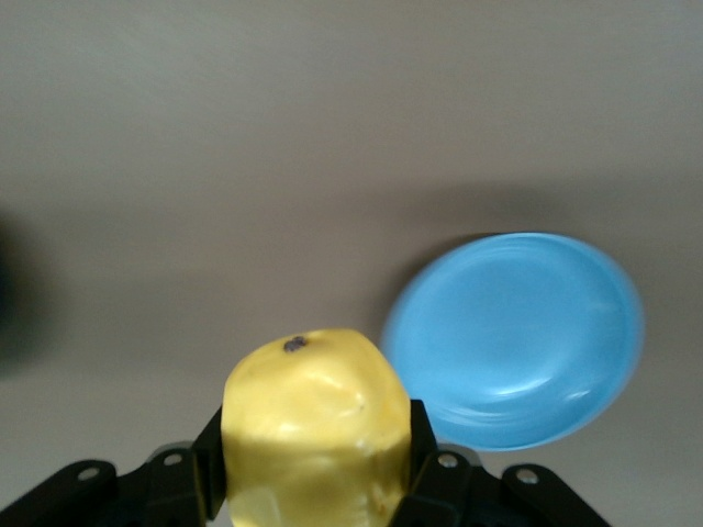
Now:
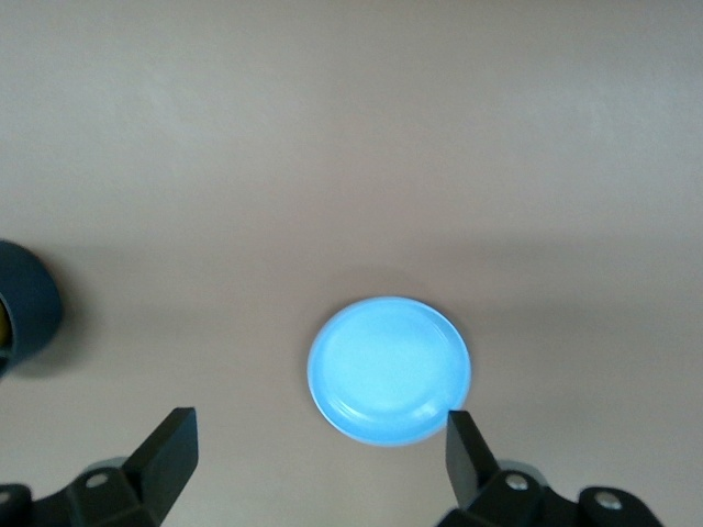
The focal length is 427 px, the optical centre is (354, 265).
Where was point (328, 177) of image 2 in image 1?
[416, 33]
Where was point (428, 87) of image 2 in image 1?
out of view
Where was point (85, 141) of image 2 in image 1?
out of view
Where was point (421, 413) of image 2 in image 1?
[555, 402]
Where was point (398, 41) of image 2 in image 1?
out of view
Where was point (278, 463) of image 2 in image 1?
hidden
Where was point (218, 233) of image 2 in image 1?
[236, 144]
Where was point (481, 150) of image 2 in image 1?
out of view
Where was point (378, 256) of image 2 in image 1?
[496, 166]
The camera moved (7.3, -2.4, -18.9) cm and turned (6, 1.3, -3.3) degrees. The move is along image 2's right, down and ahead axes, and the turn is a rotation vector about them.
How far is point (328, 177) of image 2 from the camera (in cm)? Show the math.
In image 1: (416, 33)
Lens distortion: small
Without the rotation = (416, 33) rotated by (-6, -1.3, 3.3) degrees = (415, 92)
Disparity in x = 415 − 328 = 87 px
Pixels from centre = 415 − 354 = 61 px
Depth = (focal length × move right − pixels from centre × move ahead) / disparity = (427 × 7.3 − 61 × (-18.9)) / 87 = (3117.1 − (-1152.9)) / 87 = 4270 / 87 = 49.1 cm
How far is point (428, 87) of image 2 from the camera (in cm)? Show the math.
In image 1: out of view, so can't triangulate
Depth by eye ≈ 47.0 cm
